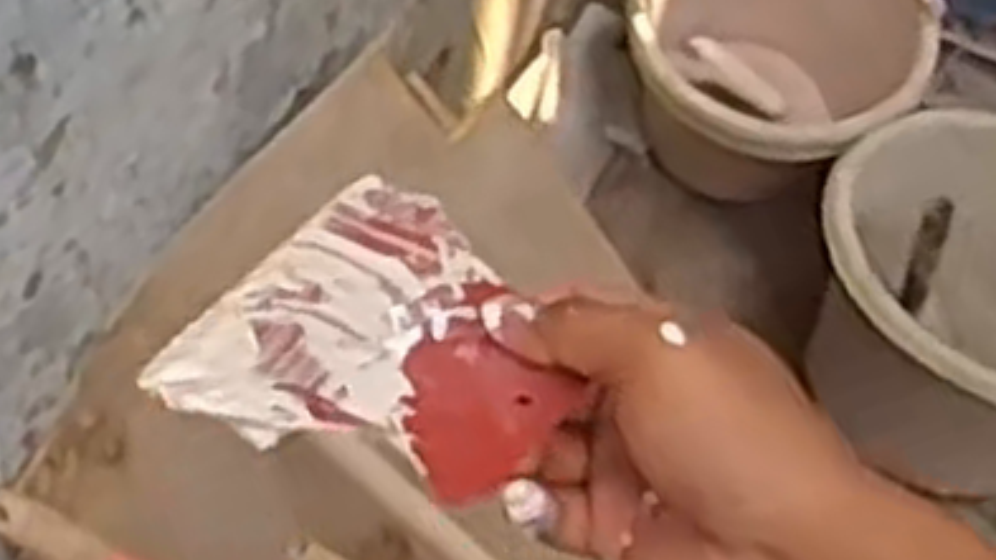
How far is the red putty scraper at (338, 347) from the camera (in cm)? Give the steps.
Endpoints: (170, 341), (546, 503)
True size ~ 12.4 cm
Apparent size = sqrt((546 - 170)**2 + (503 - 341)**2) = 409 px
Focal length ~ 1880 px
Depth = focal length * true size / apparent size = 1880 * 12.4 / 409 = 57.0 cm
